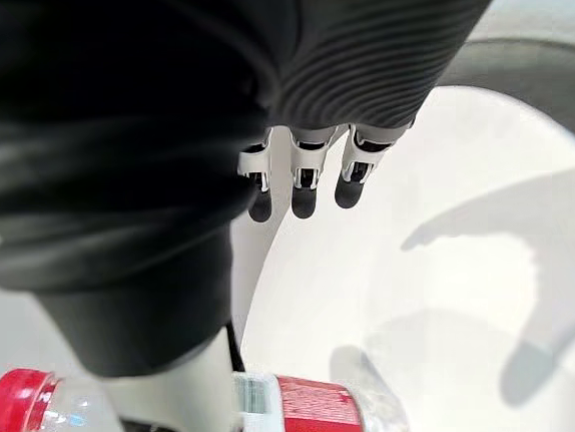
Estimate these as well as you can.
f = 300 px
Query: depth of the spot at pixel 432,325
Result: 20.2 centimeters
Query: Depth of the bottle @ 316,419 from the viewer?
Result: 17.7 centimeters
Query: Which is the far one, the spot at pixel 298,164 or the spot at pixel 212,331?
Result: The spot at pixel 298,164
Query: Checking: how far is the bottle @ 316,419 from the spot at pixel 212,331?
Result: 15.3 centimeters
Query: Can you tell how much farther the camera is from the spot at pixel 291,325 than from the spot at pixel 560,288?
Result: 23.3 centimeters
